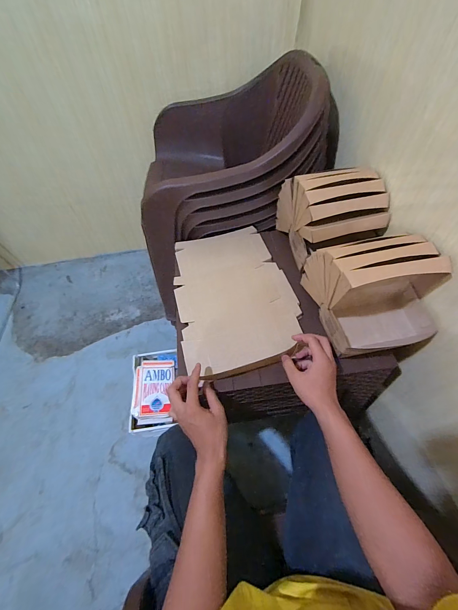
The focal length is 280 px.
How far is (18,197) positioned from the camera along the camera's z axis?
140.0 cm

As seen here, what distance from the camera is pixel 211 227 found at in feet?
2.657

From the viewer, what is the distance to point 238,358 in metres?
0.582

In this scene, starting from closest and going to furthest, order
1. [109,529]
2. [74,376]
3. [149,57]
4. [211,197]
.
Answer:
[211,197], [109,529], [149,57], [74,376]

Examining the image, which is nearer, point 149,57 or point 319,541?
point 319,541

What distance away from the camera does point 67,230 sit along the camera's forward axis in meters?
1.547

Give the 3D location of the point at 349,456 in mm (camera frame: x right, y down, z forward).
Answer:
(179, 225, 414)

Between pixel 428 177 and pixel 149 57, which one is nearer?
pixel 428 177

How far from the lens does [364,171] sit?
25.56 inches

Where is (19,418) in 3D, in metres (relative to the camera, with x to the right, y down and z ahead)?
(-0.825, 0.445, 1.096)

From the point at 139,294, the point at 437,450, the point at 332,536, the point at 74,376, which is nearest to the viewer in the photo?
the point at 332,536

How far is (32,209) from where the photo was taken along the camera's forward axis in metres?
1.466

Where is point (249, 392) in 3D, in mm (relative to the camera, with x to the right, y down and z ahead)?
(43, 180, 573)

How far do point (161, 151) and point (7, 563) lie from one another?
1490 mm

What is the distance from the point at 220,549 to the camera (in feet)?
1.276

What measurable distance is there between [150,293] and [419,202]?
1225mm

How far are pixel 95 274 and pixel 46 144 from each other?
63.1cm

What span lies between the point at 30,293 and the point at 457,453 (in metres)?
1.809

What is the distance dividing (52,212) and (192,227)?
110.0 cm

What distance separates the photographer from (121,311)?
140.8 cm

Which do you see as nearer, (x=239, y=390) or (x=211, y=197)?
(x=239, y=390)

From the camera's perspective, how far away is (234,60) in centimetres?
102.9

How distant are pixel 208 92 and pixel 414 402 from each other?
1.234 meters
